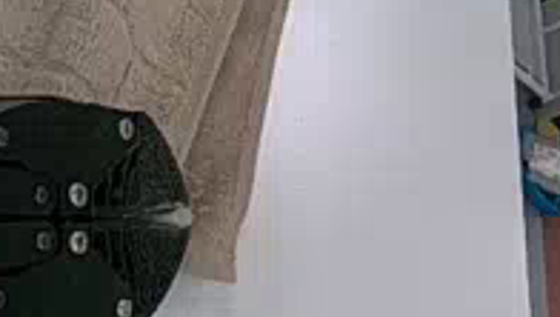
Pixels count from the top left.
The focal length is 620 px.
**Question:** From the camera's point of view, is the surface at (201, 69) more than 10 cm away? Answer yes or no.
**Answer:** Yes

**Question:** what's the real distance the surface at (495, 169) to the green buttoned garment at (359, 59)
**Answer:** The camera can't see the green buttoned garment from here.

**Question:** Checking: how far is the surface at (287, 175) from the surface at (435, 181)?
**Answer:** 12.5 cm

